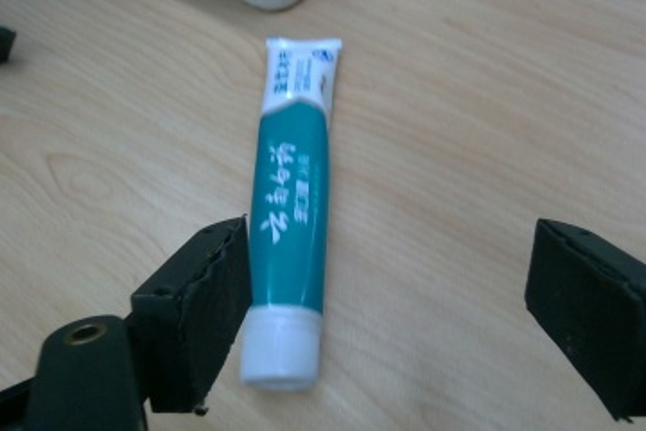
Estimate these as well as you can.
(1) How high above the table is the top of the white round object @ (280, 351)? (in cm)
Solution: 2.5 centimetres.
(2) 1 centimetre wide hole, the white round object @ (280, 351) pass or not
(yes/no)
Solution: No.
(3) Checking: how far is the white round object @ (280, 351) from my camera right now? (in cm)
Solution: 13.2 centimetres.
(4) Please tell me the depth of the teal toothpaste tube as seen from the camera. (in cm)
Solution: 16.1 centimetres.
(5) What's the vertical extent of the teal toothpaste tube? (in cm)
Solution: 2.5 centimetres.
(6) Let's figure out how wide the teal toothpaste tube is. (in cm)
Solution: 3.2 centimetres.
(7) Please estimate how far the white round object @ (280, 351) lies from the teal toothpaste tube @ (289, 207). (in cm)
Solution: 5.7 centimetres.
